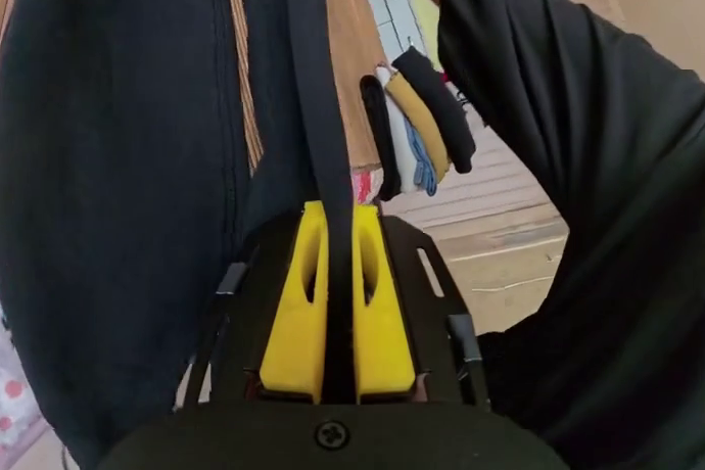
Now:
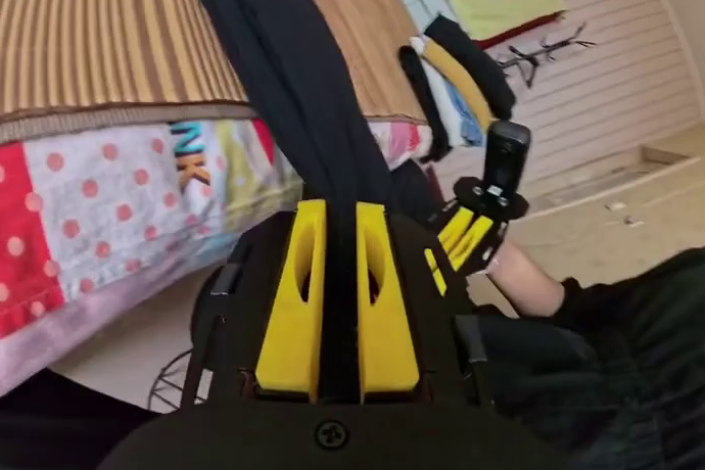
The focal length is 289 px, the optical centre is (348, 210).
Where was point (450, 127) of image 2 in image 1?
[403, 170]
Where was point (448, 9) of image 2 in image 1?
[418, 40]
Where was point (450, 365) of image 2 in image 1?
on the gripper
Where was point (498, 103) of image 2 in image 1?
[455, 147]
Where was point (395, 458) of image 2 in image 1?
on the gripper
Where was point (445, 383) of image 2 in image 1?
on the gripper
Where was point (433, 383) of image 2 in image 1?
on the gripper
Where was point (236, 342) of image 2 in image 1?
on the gripper
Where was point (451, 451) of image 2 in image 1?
on the gripper
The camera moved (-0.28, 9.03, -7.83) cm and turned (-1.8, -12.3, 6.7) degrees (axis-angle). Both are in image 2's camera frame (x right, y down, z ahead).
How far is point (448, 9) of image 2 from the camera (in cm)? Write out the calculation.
Same point in image 1: (418, 40)
Lens distortion: too large to triangulate
Depth by eye ~ 166.3 cm
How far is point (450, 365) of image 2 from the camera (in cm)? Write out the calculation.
Same point in image 1: it moves with the camera, so can't triangulate
Depth by eye ~ 6.3 cm
